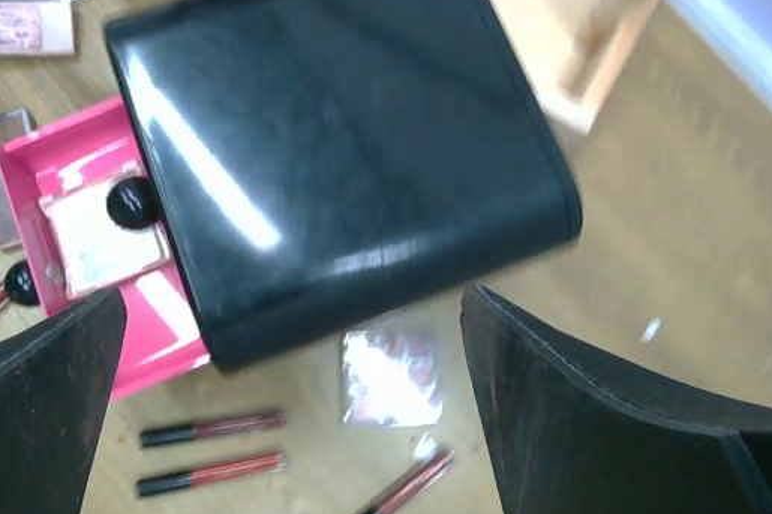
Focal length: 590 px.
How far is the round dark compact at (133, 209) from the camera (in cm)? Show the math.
Actual span ≈ 2.7 cm
Edges: (123, 179), (140, 230)
Apparent span = sqrt((140 - 123)^2 + (230 - 179)^2) = 54 px
Distance = focal length * actual span / apparent span = 590 * 2.7 / 54 = 29.5 cm
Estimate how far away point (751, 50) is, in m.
0.507
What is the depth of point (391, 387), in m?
0.432
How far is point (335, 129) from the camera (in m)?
0.278
